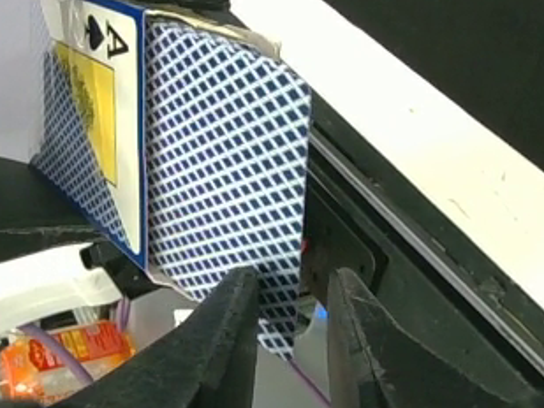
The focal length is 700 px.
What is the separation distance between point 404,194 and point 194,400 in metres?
0.34

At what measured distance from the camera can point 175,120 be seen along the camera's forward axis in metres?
0.15

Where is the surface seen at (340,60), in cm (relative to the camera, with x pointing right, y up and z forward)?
(4.4, 9.1, 43.7)

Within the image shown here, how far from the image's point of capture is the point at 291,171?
0.13 metres

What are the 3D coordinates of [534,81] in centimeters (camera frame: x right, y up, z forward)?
(12.0, 5.6, 31.0)

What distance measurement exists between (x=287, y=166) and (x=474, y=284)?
0.846 ft

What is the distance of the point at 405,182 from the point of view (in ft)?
1.31

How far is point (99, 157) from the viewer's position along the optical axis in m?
0.19

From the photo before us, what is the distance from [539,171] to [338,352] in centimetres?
24.2

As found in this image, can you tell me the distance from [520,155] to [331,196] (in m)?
0.16

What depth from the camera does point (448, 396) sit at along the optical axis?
0.08 meters

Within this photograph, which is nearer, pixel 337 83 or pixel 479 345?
pixel 479 345

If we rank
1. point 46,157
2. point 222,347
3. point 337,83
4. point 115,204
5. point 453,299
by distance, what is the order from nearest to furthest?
point 222,347 < point 115,204 < point 46,157 < point 453,299 < point 337,83

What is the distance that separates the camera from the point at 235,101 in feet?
0.45

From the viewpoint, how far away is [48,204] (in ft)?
0.69

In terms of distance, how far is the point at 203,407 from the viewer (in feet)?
0.25

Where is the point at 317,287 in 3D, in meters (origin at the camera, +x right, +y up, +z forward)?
(0.032, -0.058, 0.484)

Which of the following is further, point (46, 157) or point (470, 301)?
point (470, 301)

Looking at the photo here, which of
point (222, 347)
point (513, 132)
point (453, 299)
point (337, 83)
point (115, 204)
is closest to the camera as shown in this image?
point (222, 347)

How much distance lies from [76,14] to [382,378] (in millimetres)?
137

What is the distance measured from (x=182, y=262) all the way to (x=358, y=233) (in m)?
0.28

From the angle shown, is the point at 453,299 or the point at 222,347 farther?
the point at 453,299

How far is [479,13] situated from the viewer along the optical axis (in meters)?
0.33
